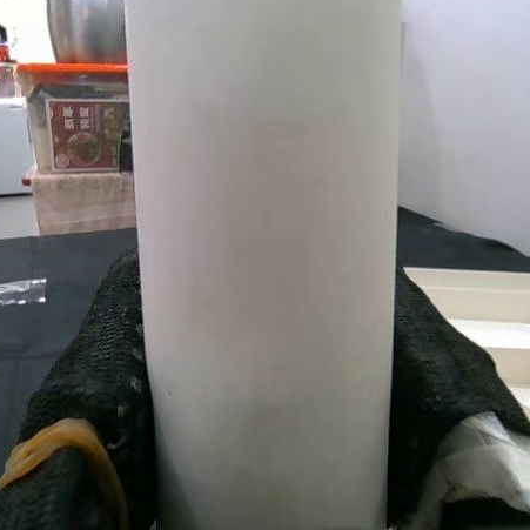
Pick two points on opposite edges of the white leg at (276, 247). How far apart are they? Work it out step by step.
Real span ≈ 3.3 cm
Edge pixels: (139, 247), (395, 247)
Span in the image = 395 - 139 = 256 px
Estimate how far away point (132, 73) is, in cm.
6.3
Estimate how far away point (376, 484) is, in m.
0.062
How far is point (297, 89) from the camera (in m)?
0.056
